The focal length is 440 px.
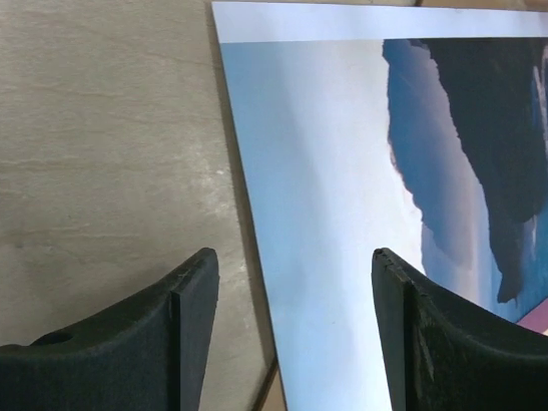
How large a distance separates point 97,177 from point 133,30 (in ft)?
0.172

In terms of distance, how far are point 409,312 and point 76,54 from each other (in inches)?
5.04

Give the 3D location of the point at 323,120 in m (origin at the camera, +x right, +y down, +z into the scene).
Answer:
(0.022, -0.038, 0.197)

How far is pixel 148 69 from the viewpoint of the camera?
0.513 ft

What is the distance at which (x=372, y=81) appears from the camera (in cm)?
21.2

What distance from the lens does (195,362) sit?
0.118 metres

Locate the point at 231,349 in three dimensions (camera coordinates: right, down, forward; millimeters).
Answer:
(-17, 59, 180)

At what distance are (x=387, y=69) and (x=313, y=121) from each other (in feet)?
0.182

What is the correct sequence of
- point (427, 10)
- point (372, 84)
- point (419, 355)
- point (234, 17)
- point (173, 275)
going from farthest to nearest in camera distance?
point (427, 10) → point (372, 84) → point (234, 17) → point (173, 275) → point (419, 355)

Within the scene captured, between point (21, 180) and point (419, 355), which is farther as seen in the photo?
point (21, 180)

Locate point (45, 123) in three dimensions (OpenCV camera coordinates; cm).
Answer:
(-7.2, -2.6, 14.0)

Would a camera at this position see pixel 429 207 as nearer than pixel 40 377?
No

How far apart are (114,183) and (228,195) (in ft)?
0.143

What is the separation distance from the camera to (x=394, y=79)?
0.220m

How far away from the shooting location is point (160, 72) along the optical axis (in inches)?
6.25

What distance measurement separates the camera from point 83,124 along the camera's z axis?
0.146 m

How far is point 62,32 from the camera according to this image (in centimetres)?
14.2

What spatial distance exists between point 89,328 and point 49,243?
0.072 metres

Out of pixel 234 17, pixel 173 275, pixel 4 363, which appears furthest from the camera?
pixel 234 17

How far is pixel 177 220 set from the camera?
0.542ft

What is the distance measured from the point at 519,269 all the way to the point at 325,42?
0.219 m

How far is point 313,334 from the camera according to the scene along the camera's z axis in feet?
0.656

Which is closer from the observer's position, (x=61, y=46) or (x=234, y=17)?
(x=61, y=46)
